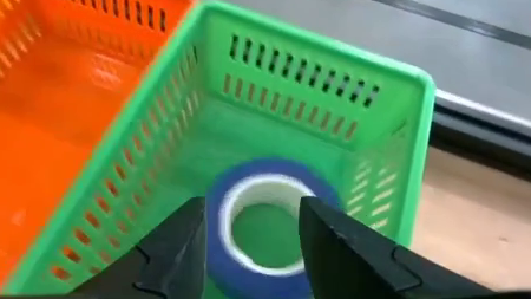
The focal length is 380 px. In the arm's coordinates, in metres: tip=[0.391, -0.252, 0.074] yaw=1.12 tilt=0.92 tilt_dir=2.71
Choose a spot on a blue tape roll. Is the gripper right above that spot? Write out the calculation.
Blue tape roll: at (264, 227)
Spot straight below the gripper: (252, 261)
Error right in the picture ~ 0.008 m
Error up in the picture ~ 0.022 m
Picture right, in the arm's axes = (cos(yaw), sin(yaw)) = (cos(1.12), sin(1.12)) = (0.436, 0.900)
Picture up, in the arm's axes = (-sin(yaw), cos(yaw)) = (-0.900, 0.436)
Move = error right * picture right + error up * picture up = 0.008 * (0.436, 0.900) + 0.022 * (-0.900, 0.436) = (-0.016, 0.017) m
New position = tip + move = (0.391, -0.252) + (-0.016, 0.017) = (0.375, -0.235) m
Length of the move = sqrt((-0.016)**2 + 0.017**2) = 0.023 m
Lined up (within 0.02 m)? 0.023 >= 0.02, so no
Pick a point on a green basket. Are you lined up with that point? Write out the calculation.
Green basket: at (374, 92)
Spot straight below the gripper: (252, 261)
Error right in the picture ~ 0.056 m
Error up in the picture ~ 0.069 m
Picture right, in the arm's axes = (cos(yaw), sin(yaw)) = (cos(1.12), sin(1.12)) = (0.436, 0.900)
Picture up, in the arm's axes = (-sin(yaw), cos(yaw)) = (-0.900, 0.436)
Move = error right * picture right + error up * picture up = 0.056 * (0.436, 0.900) + 0.069 * (-0.900, 0.436) = (-0.038, 0.080) m
New position = tip + move = (0.391, -0.252) + (-0.038, 0.080) = (0.353, -0.172) m
Length of the move = sqrt((-0.038)**2 + 0.080**2) = 0.089 m
Lined up (within 0.02 m)? 0.089 >= 0.02, so no
